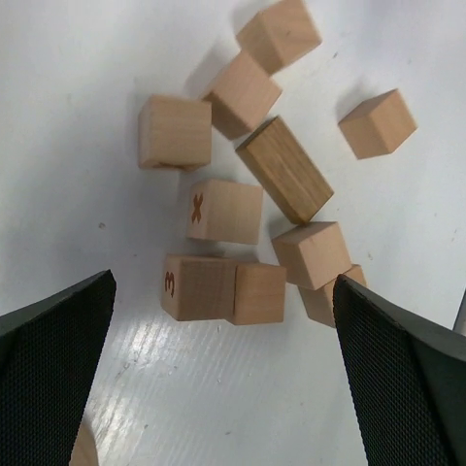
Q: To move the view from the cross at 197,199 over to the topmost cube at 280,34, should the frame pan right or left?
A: Right.
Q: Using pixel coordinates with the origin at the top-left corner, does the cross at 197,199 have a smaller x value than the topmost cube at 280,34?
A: Yes.
